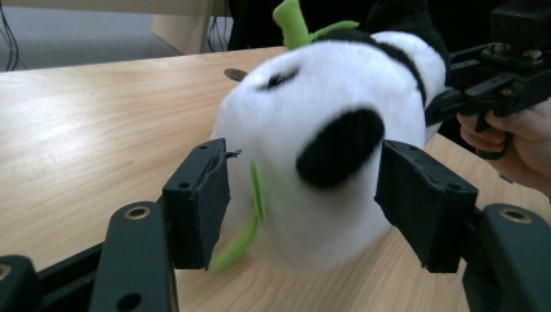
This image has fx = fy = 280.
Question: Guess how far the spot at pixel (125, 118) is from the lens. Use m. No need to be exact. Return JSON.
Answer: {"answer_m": 0.30}

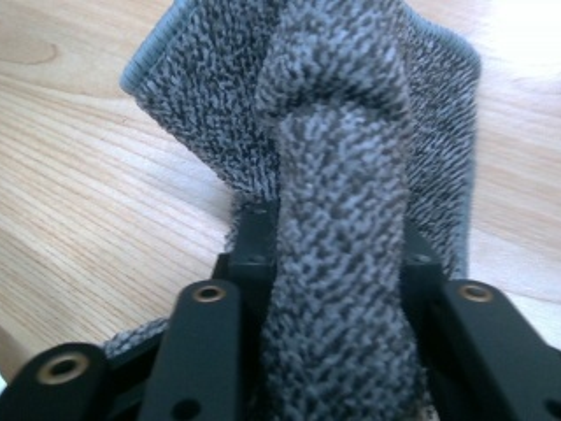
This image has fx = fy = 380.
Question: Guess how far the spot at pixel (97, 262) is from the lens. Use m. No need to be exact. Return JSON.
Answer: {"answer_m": 0.13}

